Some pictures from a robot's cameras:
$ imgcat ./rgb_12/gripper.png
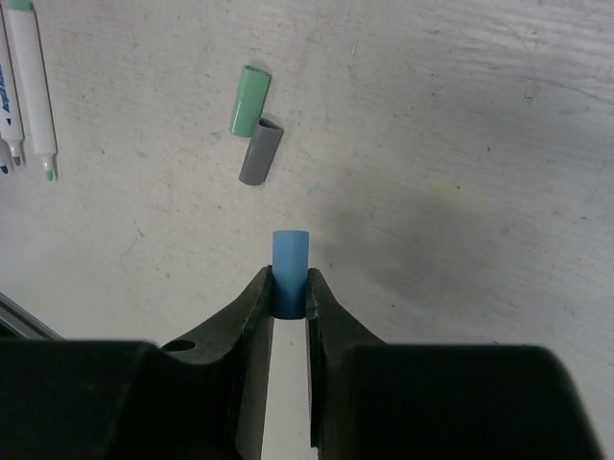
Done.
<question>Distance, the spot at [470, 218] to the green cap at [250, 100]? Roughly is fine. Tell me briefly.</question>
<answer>11 cm</answer>
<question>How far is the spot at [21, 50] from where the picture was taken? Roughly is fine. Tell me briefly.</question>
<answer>Depth: 23 cm.</answer>
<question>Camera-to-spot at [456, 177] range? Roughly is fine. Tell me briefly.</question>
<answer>About 15 cm.</answer>
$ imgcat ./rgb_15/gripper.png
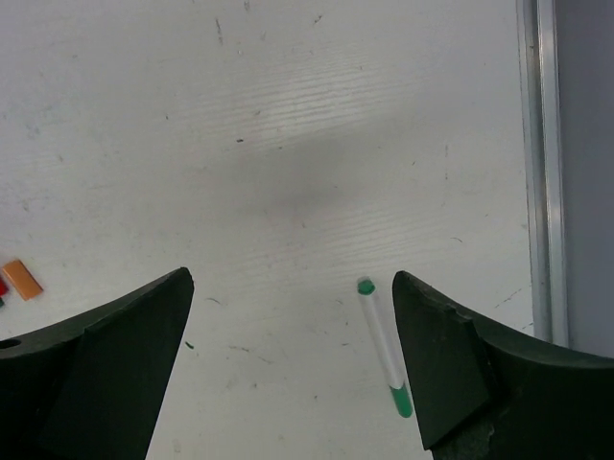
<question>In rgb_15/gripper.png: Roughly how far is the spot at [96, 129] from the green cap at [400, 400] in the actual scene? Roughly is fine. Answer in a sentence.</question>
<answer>I get 31 cm.</answer>
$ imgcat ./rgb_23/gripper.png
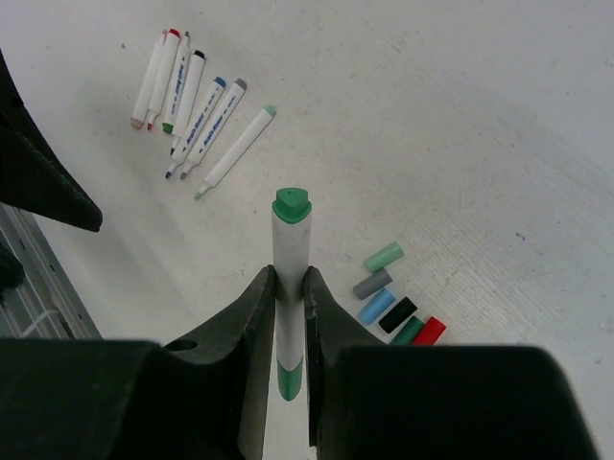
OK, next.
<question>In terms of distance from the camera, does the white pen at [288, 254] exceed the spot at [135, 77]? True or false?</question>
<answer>false</answer>
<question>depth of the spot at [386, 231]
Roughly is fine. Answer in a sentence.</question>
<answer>Its depth is about 31 cm.</answer>
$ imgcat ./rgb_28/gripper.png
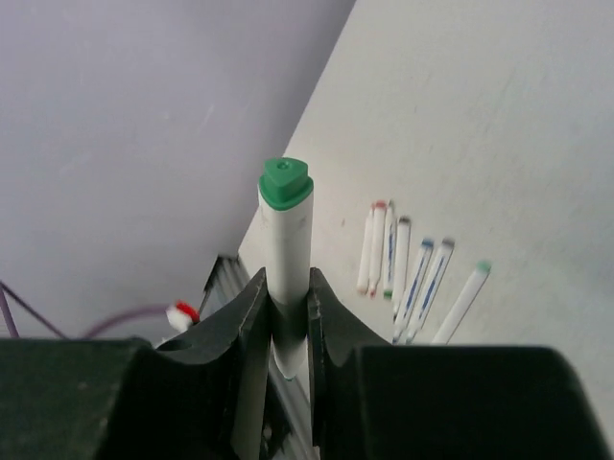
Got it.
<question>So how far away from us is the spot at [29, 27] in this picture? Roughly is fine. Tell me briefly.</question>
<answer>Around 51 cm.</answer>
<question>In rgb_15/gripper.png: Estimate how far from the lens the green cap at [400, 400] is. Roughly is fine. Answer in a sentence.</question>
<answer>The depth is 31 cm.</answer>
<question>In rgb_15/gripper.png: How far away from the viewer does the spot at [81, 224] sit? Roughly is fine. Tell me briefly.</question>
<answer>Roughly 28 cm.</answer>
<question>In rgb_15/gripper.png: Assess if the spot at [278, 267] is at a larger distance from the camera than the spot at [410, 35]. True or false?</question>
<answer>true</answer>
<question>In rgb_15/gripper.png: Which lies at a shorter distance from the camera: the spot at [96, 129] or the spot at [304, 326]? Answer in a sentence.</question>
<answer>The nearer one is the spot at [96, 129].</answer>
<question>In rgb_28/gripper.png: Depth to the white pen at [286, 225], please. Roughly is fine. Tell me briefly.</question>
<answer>About 9 cm.</answer>
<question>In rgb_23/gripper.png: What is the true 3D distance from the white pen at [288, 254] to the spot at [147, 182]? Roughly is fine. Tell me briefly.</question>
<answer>Looks like 30 cm.</answer>
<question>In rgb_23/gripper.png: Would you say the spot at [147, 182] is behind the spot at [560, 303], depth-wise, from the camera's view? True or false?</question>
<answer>true</answer>
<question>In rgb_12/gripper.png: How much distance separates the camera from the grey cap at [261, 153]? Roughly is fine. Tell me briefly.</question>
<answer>Depth: 17 cm.</answer>
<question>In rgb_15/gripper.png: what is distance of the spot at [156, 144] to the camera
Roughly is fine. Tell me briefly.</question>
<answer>About 26 cm from the camera.</answer>
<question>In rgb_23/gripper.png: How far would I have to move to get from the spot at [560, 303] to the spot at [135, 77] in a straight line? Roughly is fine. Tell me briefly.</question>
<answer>Estimated: 46 cm.</answer>
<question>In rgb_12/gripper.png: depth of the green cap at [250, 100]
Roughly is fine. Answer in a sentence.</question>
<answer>It's 17 cm away.</answer>
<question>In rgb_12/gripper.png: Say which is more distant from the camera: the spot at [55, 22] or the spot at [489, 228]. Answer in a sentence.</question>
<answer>That would be the spot at [55, 22].</answer>
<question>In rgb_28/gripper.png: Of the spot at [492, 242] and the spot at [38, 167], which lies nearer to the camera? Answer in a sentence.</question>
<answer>Pretty sure it's the spot at [492, 242].</answer>
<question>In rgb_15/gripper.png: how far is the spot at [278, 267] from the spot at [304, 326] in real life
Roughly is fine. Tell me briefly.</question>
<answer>Approximately 5 cm.</answer>
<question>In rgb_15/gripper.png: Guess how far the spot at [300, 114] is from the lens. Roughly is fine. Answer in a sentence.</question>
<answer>It's about 25 cm away.</answer>
